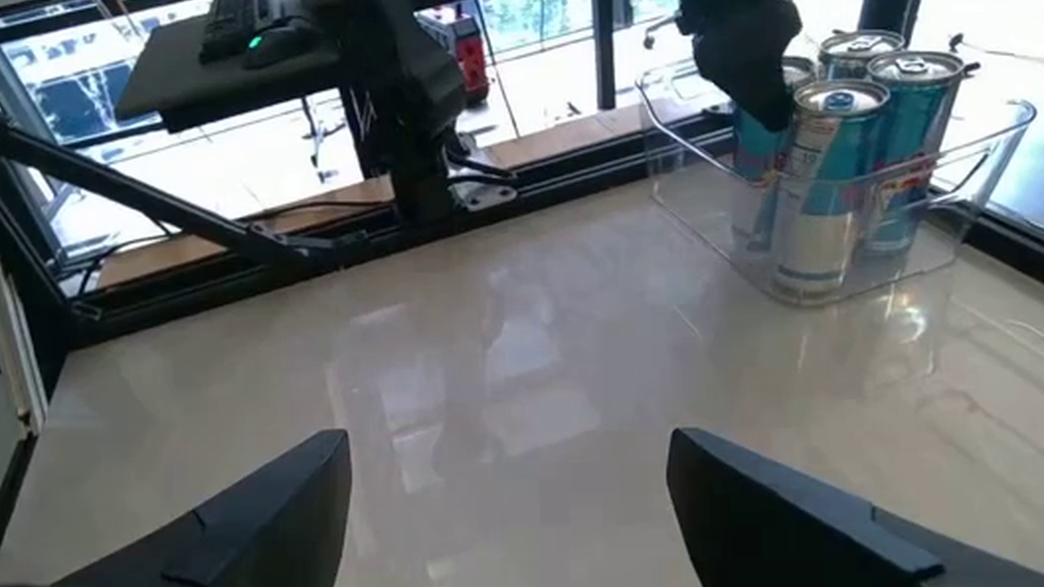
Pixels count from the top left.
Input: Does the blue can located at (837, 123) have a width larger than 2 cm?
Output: yes
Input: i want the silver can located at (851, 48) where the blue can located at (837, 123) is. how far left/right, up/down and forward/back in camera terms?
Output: left: 4.0 cm, down: 6.9 cm, back: 5.1 cm
